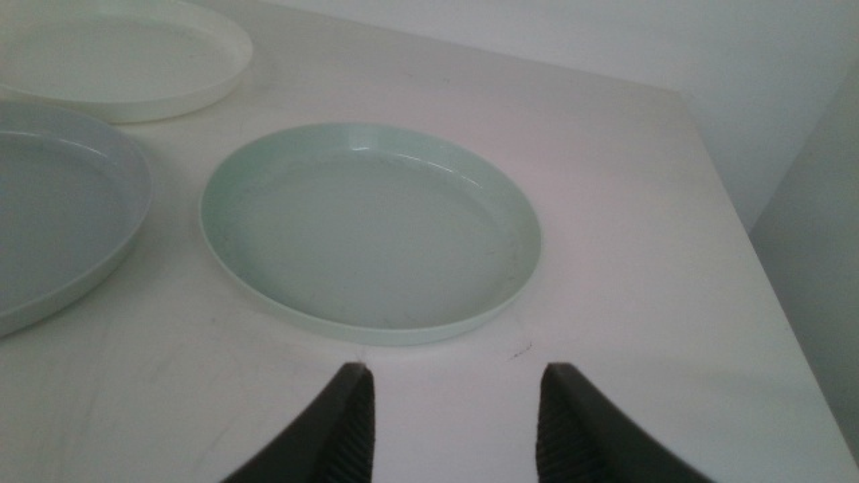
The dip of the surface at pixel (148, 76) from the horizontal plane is 1°.
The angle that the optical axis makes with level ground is 39°.
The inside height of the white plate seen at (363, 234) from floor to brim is 15 mm.
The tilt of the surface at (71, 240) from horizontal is 1°.
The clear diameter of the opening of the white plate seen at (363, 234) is 180 mm.
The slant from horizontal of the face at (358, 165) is 3°.
